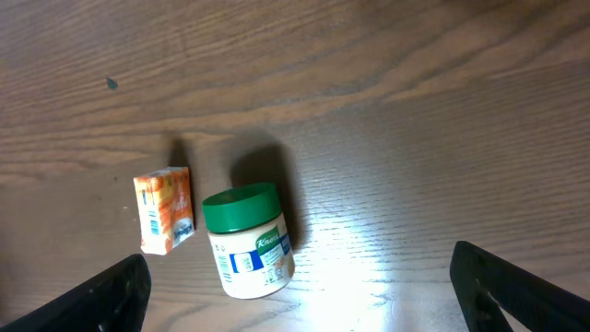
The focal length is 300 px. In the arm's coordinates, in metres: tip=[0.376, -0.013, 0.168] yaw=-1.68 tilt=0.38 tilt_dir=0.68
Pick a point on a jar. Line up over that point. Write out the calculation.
Jar: pixel (244, 220)
Going straight down, the gripper lands at: (348, 173)
Error right in the image: about -0.072 m
Error up in the image: about -0.031 m
Image right, in the arm's axes = (cos(yaw), sin(yaw)) = (cos(-1.68), sin(-1.68)) = (-0.109, -0.994)
Image up, in the arm's axes = (-sin(yaw), cos(yaw)) = (0.994, -0.109)
Move = error right * image right + error up * image up = -0.072 * (-0.109, -0.994) + (-0.031) * (0.994, -0.109) = (-0.023, 0.075) m
New position = tip + move = (0.376, -0.013) + (-0.023, 0.075) = (0.353, 0.062) m
Length of the move = sqrt((-0.023)^2 + 0.075^2) = 0.078 m
Lined up before moving (within 0.02 m)? 0.078 >= 0.02, so no
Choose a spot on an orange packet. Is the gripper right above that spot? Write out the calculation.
Orange packet: pixel (162, 187)
Going straight down, the gripper lands at: (348, 173)
Error right in the image: about -0.164 m
Error up in the image: about -0.017 m
Image right, in the arm's axes = (cos(yaw), sin(yaw)) = (cos(-1.68), sin(-1.68)) = (-0.109, -0.994)
Image up, in the arm's axes = (-sin(yaw), cos(yaw)) = (0.994, -0.109)
Move = error right * image right + error up * image up = -0.164 * (-0.109, -0.994) + (-0.017) * (0.994, -0.109) = (0.001, 0.165) m
New position = tip + move = (0.376, -0.013) + (0.001, 0.165) = (0.377, 0.152) m
Length of the move = sqrt(0.001^2 + 0.165^2) = 0.165 m
Lined up (within 0.02 m)? 0.165 >= 0.02, so no
